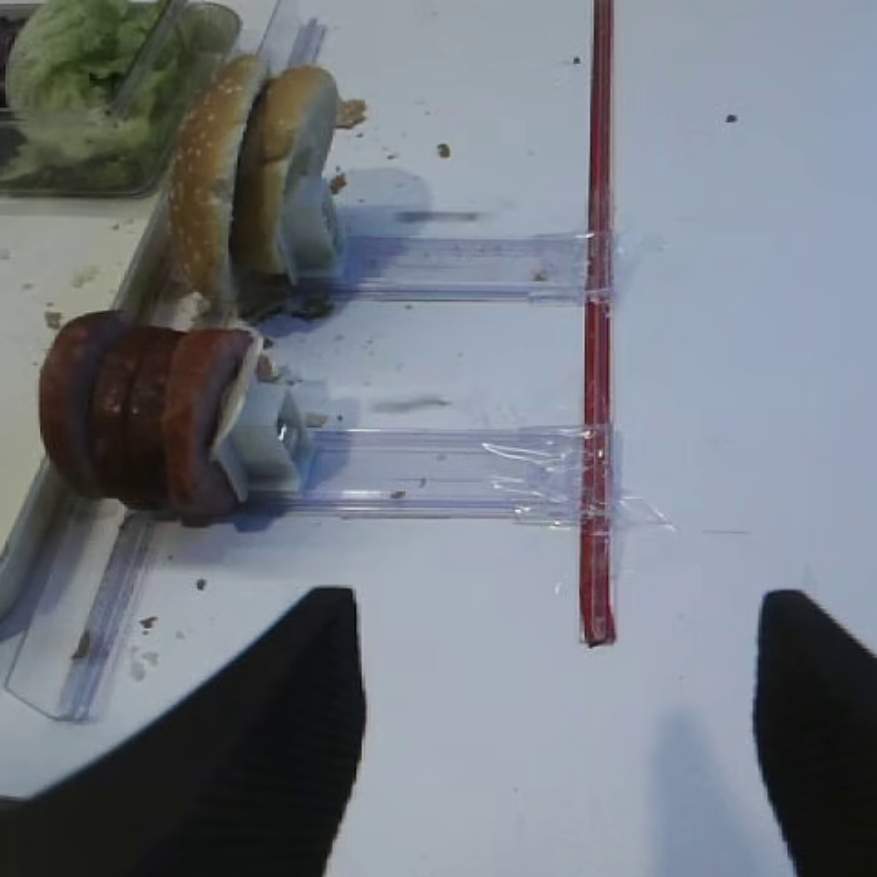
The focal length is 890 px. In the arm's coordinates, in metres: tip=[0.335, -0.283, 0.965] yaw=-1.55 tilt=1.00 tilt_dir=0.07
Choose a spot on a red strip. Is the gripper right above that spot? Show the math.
Red strip: pixel (598, 620)
Where the gripper would land: (589, 869)
Offset right in the picture ≈ 0.005 m
Offset up in the picture ≈ 0.075 m
Picture right, in the arm's axes = (cos(yaw), sin(yaw)) = (cos(-1.55), sin(-1.55)) = (0.021, -1.000)
Picture up, in the arm's axes = (-sin(yaw), cos(yaw)) = (1.000, 0.021)
Move = offset right × picture right + offset up × picture up = 0.005 × (0.021, -1.000) + 0.075 × (1.000, 0.021) = (0.075, -0.003) m
New position = tip + move = (0.335, -0.283) + (0.075, -0.003) = (0.410, -0.286) m
Length of the move = √(0.075² + (-0.003)²) = 0.075 m
Lined up (within 0.02 m)? 0.075 ≥ 0.02, so no
